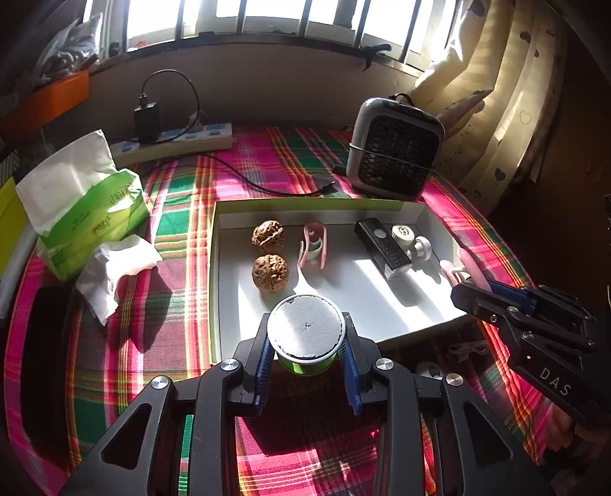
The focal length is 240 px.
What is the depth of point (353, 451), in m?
0.115
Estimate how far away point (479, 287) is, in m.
0.124
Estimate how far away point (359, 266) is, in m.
0.219
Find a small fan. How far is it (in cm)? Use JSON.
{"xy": [395, 145], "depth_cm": 25.0}
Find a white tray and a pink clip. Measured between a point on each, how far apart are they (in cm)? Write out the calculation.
White tray: at (410, 303), depth ≈ 19.8 cm
Pink clip: at (315, 231), depth ≈ 21.6 cm
Offset across the image ≈ 11.0 cm
Depth offset = 21.6 - 19.8 = 1.8 cm
Distance = sqrt(offset across the image^2 + depth offset^2) = sqrt(11.0^2 + 1.8^2) = 11.1 cm
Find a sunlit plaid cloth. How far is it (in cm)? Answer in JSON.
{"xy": [306, 445], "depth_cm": 11.6}
